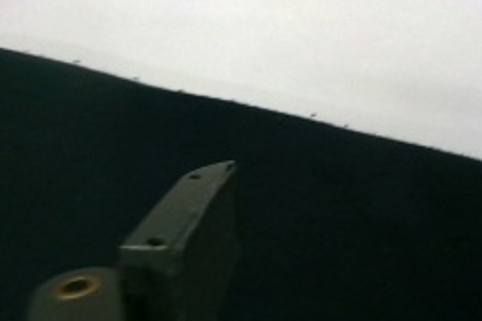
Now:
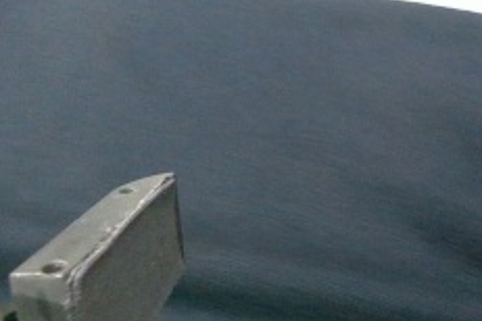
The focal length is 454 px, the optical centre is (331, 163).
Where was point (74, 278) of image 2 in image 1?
on the gripper
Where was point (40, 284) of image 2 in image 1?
on the gripper
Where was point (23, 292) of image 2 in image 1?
on the gripper
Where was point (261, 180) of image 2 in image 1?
out of view
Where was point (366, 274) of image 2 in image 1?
out of view
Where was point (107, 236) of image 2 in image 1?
on the gripper
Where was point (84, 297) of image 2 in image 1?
on the gripper
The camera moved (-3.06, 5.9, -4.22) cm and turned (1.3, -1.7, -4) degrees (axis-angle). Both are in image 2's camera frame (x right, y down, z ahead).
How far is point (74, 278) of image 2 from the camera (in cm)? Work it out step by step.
Same point in image 1: it moves with the camera, so can't triangulate
Estimated depth ≈ 6.3 cm
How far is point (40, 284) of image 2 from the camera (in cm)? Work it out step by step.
Same point in image 1: it moves with the camera, so can't triangulate
Estimated depth ≈ 6.2 cm
